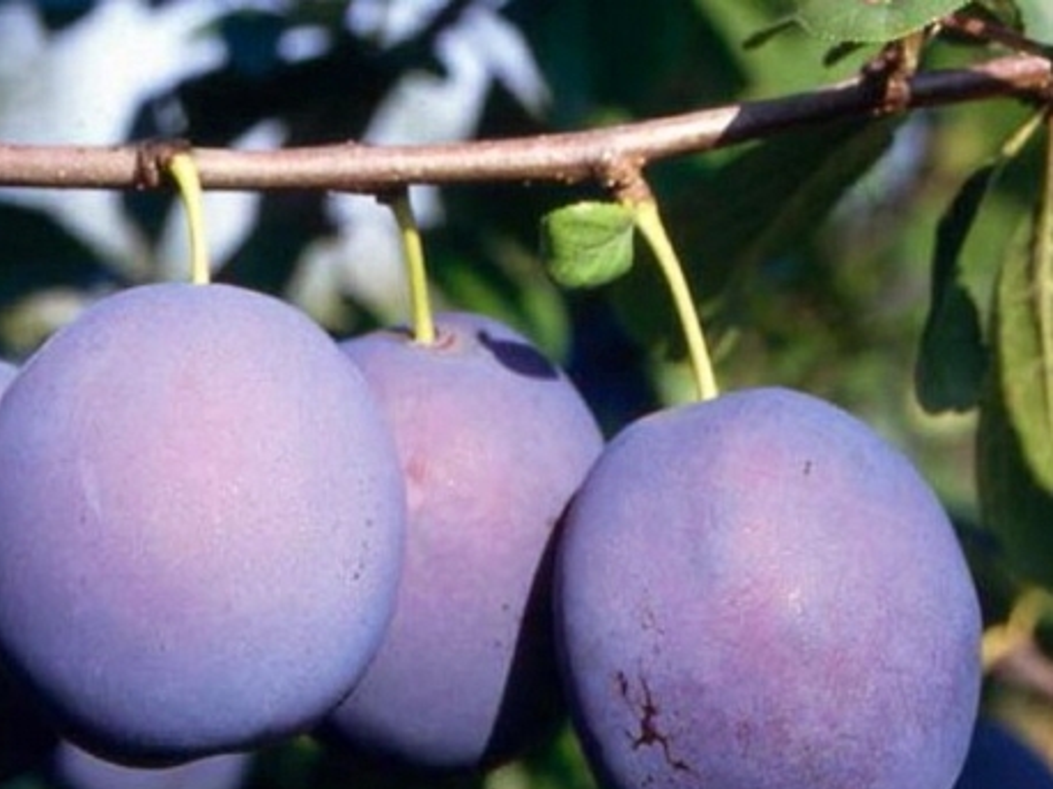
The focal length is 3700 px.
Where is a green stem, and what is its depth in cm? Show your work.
Position in the image: (677, 293)
Edges: (644, 201), (716, 396)
Apparent size = sqrt((716 - 644)^2 + (396 - 201)^2) = 208 px
Physical size: about 2.2 cm
Distance from the camera = focal length * physical size / apparent size = 3700 * 2.2 / 208 = 39.1 cm
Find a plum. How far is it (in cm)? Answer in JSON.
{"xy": [769, 638], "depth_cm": 35.2}
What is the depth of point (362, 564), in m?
0.354
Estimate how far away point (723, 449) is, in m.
0.363
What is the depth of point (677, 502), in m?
0.360
